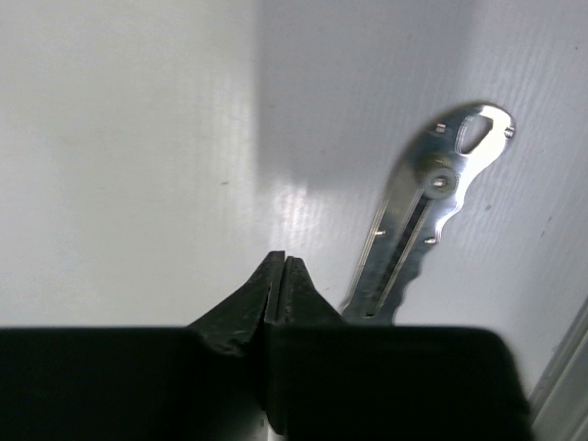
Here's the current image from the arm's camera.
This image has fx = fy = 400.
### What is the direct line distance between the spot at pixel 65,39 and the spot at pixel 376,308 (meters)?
Roughly 0.179 m

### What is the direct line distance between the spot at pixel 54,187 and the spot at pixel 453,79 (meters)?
Roughly 0.179 m

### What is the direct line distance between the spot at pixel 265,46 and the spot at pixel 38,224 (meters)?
Roughly 0.143 m

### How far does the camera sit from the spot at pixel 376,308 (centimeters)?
Roughly 20.1 cm

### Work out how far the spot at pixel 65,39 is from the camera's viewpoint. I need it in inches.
Roughly 6.1 in

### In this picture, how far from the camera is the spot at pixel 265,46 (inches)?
Roughly 5.8 in

